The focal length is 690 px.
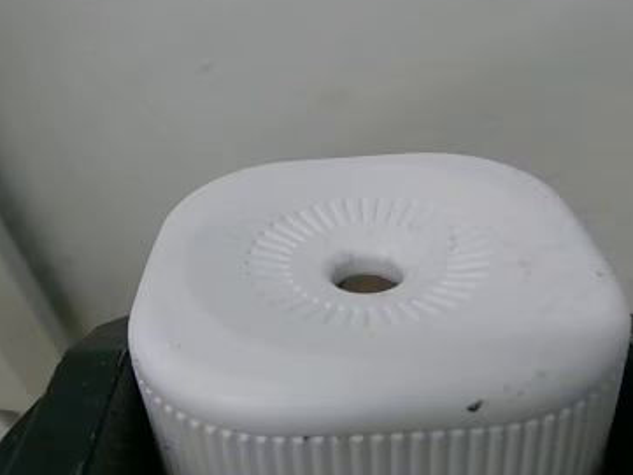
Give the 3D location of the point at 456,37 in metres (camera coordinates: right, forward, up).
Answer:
(0.034, 0.167, 0.048)

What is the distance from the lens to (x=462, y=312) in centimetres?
7.1

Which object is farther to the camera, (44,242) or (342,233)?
(44,242)

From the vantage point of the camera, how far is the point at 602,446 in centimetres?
7.3

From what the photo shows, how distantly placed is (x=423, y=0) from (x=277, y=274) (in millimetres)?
107

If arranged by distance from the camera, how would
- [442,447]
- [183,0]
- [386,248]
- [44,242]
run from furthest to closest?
[44,242] → [183,0] → [386,248] → [442,447]

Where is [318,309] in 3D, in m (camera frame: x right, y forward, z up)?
(0.000, 0.074, -0.008)

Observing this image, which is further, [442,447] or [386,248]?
[386,248]

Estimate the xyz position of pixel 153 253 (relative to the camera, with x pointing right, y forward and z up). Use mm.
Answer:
(-21, 88, -2)

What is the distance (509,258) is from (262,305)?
0.095 ft

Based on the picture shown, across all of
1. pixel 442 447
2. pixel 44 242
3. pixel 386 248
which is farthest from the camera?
pixel 44 242

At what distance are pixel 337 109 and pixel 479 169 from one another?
3.67 inches

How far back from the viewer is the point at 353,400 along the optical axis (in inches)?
2.46

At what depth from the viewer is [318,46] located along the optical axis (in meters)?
0.175

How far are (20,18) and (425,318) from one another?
16.5 centimetres

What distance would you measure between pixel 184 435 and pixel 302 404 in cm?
1.4

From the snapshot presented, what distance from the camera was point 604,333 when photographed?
0.067 m

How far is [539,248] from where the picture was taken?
8.0 centimetres

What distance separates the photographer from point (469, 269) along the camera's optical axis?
78 mm

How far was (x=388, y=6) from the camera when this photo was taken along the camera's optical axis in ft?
0.543

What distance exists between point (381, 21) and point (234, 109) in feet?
0.160

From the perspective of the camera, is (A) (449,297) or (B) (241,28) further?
(B) (241,28)

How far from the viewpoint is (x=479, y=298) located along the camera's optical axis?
0.239ft
